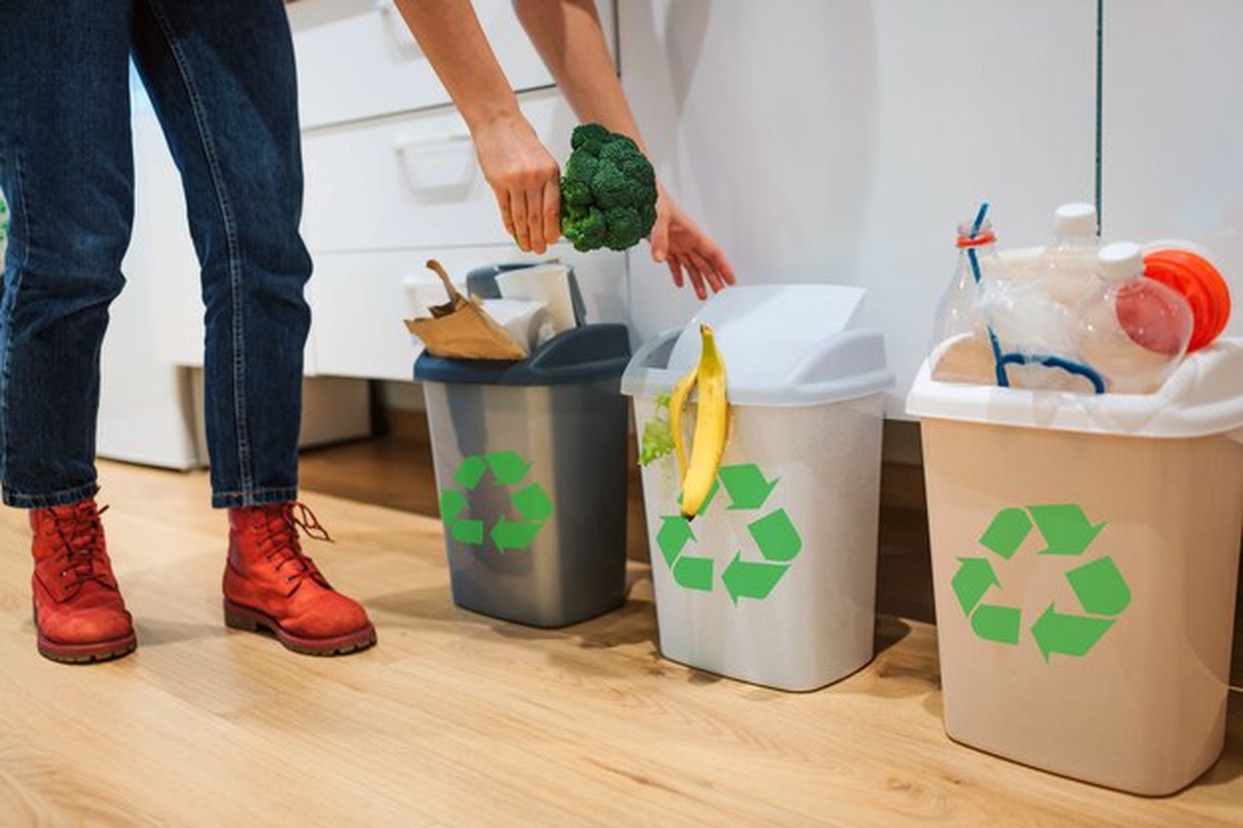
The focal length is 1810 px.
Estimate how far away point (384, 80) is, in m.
2.405
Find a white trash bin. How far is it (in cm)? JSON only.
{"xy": [773, 491], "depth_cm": 175.4}
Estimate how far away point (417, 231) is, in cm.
239.6
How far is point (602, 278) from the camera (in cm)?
217.8
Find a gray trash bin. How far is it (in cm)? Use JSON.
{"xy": [535, 477], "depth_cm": 198.0}
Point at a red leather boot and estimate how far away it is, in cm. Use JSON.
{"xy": [76, 588], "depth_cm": 195.5}
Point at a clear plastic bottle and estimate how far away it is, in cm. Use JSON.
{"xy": [966, 312], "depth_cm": 164.0}
